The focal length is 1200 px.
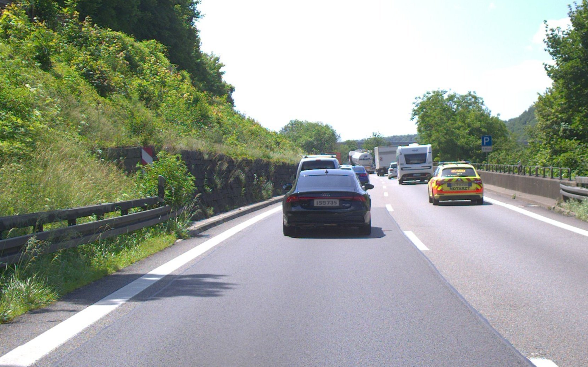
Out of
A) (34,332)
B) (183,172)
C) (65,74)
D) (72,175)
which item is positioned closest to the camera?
(34,332)

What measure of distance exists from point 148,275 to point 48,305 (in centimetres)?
393

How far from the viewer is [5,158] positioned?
70.7 feet

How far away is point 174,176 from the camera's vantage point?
82.5 ft

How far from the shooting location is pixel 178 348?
10.0 metres

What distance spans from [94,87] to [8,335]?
24.7 meters

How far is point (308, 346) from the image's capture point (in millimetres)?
10117

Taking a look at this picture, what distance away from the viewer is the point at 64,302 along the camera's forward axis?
13.2m

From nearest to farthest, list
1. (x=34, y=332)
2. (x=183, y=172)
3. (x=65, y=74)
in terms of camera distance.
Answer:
(x=34, y=332) < (x=183, y=172) < (x=65, y=74)

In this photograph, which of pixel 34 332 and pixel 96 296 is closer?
pixel 34 332

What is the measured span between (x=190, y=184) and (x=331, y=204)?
3562mm

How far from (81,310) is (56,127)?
13212mm

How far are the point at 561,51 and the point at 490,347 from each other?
41.8 metres

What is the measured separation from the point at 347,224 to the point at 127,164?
5.83 meters

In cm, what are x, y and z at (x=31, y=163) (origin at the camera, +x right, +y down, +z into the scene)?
(-488, -37, 2240)

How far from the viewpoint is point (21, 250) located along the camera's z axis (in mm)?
14077

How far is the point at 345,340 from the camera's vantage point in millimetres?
10566

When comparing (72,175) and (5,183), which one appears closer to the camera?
(5,183)

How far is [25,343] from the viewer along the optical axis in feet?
33.7

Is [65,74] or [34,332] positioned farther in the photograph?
[65,74]

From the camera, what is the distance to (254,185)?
43.0 meters

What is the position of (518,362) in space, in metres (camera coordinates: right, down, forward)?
(1.72, 1.37, 9.26)

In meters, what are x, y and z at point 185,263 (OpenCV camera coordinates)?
(-1.67, 1.22, 18.57)
